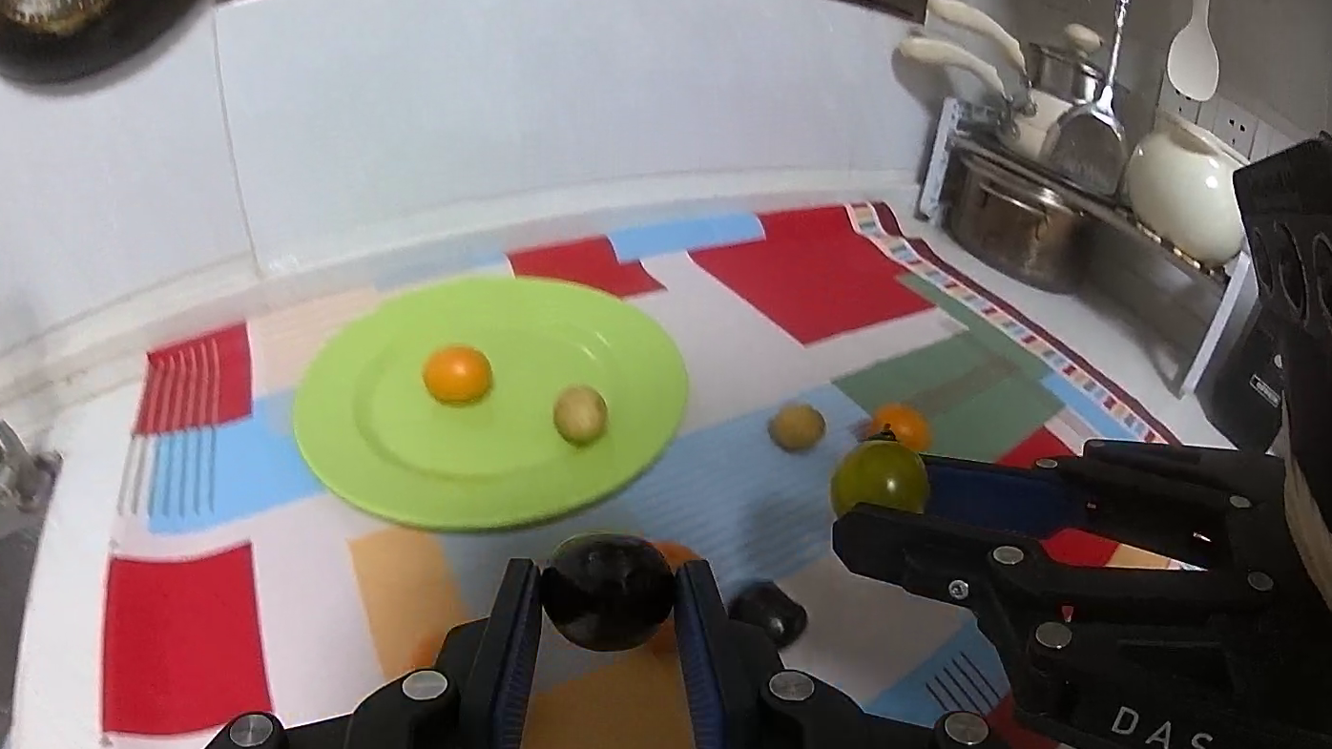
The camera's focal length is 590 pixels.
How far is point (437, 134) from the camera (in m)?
0.370
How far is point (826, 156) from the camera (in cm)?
53.8
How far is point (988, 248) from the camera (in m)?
0.536
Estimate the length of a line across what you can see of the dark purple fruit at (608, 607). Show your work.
Physical size ≈ 2.4 cm
Endpoints: (608, 533), (608, 650)
Apparent size = 650 − 533 = 117 px
